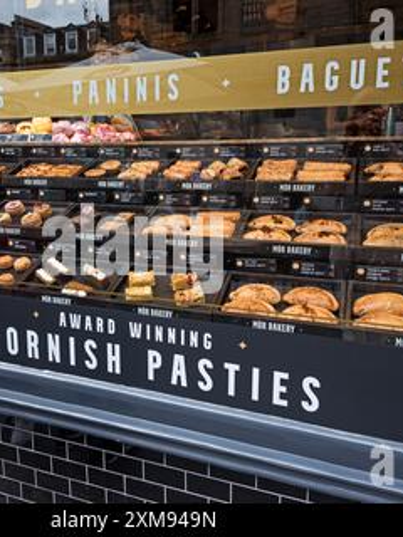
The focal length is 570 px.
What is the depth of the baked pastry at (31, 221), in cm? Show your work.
Edges: (20, 220), (43, 220)
True size ≈ 13.2 cm
Size in pixels = 43 - 20 = 23 px
Distance = focal length × true size / size in pixels = 570 × 13.2 / 23 = 327.1 cm
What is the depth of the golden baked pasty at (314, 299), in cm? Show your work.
Edges: (283, 295), (339, 304)
True size ≈ 25.4 cm
Size in pixels = √((339 - 283)² + (304 - 295)²) = 57 px
Distance = focal length × true size / size in pixels = 570 × 25.4 / 57 = 254.0 cm
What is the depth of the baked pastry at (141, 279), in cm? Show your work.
Edges: (127, 279), (155, 278)
True size ≈ 13.7 cm
Size in pixels = √((155 - 127)² + (279 - 278)²) = 28 px
Distance = focal length × true size / size in pixels = 570 × 13.7 / 28 = 278.9 cm
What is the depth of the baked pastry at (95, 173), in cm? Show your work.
Edges: (83, 173), (107, 173)
True size ≈ 13.1 cm
Size in pixels = 107 - 83 = 24 px
Distance = focal length × true size / size in pixels = 570 × 13.1 / 24 = 311.1 cm
